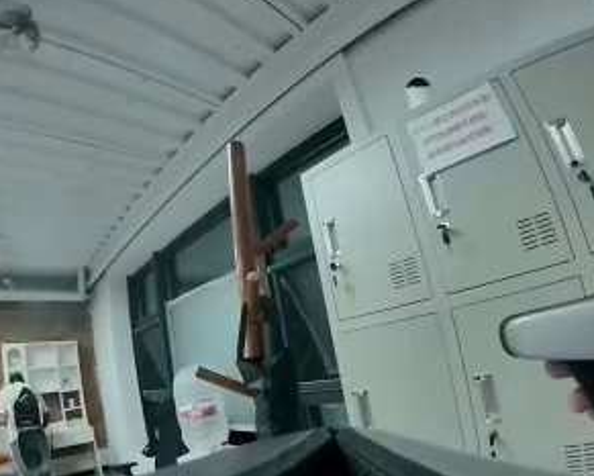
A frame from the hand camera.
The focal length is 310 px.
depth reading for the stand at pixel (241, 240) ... 0.49 meters
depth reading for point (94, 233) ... 3.15 meters
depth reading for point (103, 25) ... 1.25 meters
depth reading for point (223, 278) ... 2.49 meters
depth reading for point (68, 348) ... 3.56 meters
